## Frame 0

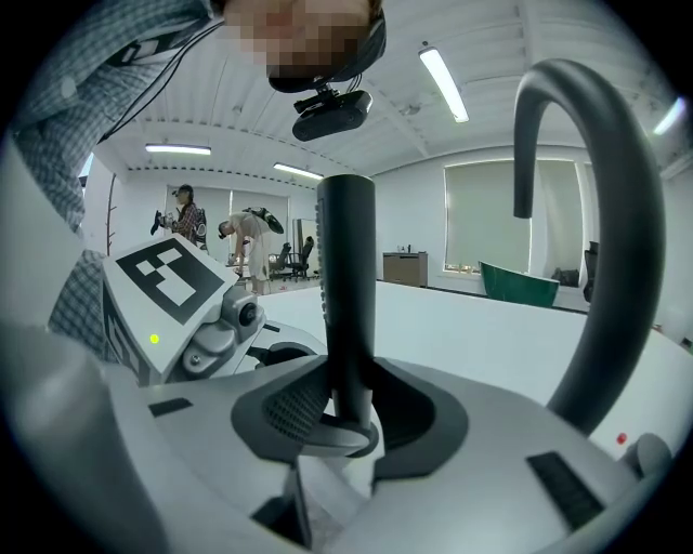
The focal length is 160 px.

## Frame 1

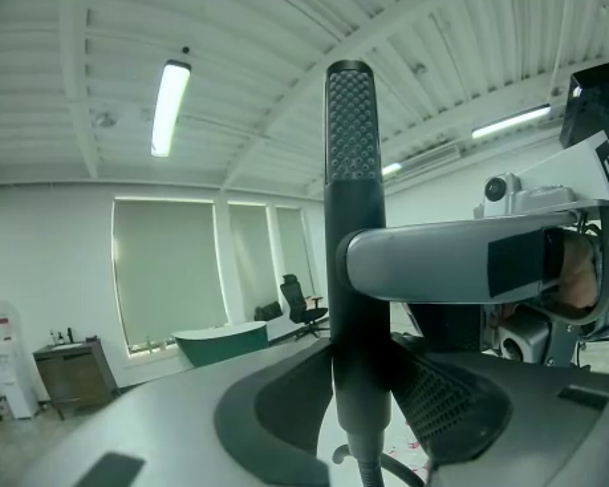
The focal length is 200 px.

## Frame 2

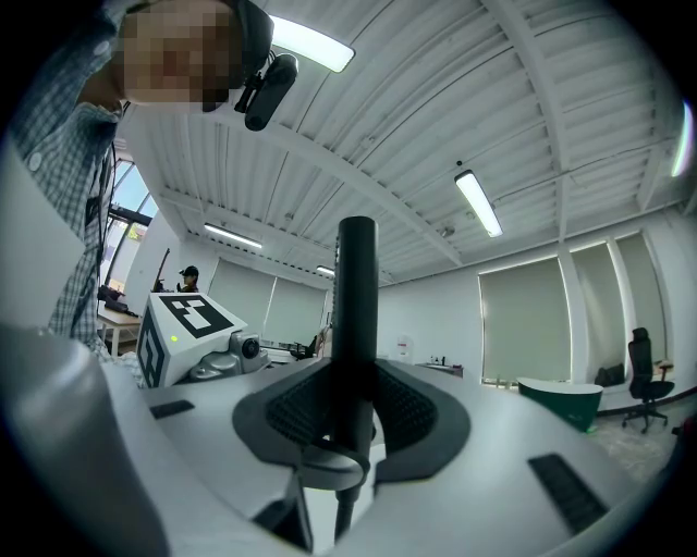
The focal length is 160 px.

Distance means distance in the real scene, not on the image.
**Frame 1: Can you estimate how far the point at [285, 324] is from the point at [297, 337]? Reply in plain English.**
The distance is about 36 cm.

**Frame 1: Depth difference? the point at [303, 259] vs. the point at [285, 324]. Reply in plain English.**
I'd say 67 cm.

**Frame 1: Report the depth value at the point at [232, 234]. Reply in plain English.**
It's roughly 373 cm from the lens.

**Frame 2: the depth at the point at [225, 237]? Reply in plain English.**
The point at [225, 237] sits about 360 cm away.

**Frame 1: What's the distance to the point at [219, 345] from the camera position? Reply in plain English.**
The camera is 245 cm from the point at [219, 345].

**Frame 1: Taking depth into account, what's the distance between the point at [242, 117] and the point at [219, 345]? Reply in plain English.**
About 279 cm.

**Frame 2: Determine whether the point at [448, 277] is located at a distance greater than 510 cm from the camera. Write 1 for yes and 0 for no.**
0

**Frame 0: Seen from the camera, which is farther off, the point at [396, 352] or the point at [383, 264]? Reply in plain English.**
Looks like the point at [383, 264].

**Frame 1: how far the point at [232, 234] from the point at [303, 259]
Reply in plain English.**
Around 159 cm, point to point.

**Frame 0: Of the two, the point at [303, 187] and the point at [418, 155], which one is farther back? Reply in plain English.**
The farther one is the point at [303, 187].

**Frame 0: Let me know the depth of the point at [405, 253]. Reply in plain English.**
312 cm, roughly.

